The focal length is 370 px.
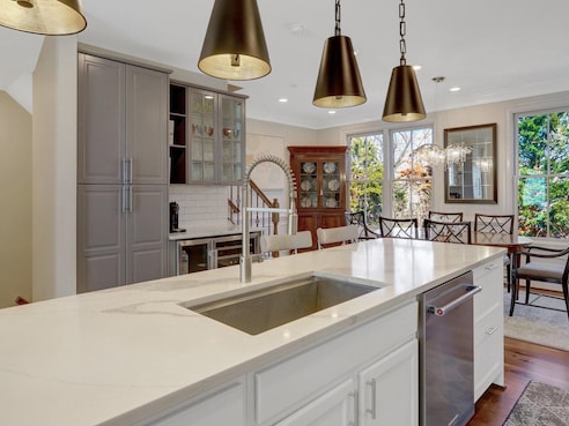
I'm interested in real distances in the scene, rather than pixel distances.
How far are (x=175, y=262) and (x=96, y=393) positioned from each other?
3.11m

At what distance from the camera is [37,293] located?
345 centimetres

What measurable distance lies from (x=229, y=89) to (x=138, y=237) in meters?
2.47

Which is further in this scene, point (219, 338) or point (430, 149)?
point (430, 149)

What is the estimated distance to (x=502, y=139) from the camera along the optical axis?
16.8 ft

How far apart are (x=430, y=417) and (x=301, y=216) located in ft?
16.6

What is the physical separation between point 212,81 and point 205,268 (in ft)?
7.33

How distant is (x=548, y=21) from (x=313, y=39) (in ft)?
6.40

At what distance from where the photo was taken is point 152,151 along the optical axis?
3.58 m

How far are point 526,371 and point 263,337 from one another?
2.71 metres

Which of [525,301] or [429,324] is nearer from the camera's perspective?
[429,324]

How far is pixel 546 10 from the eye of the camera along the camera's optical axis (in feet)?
9.50

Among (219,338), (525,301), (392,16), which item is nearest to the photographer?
(219,338)

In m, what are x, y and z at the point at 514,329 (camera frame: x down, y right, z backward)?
(1.12, 2.20, -3.56)

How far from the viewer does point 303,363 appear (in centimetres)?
103

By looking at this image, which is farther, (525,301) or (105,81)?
(525,301)

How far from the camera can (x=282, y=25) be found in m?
3.13

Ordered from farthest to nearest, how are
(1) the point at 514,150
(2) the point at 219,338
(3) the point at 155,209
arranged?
(1) the point at 514,150, (3) the point at 155,209, (2) the point at 219,338

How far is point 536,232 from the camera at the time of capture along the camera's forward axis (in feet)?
16.5

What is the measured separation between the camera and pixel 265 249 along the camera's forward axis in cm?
199

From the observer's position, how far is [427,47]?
3.59m

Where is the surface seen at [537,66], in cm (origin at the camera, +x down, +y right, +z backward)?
(-165, 283, -415)

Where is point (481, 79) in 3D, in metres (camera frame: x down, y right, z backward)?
(-1.66, 2.44, -4.57)
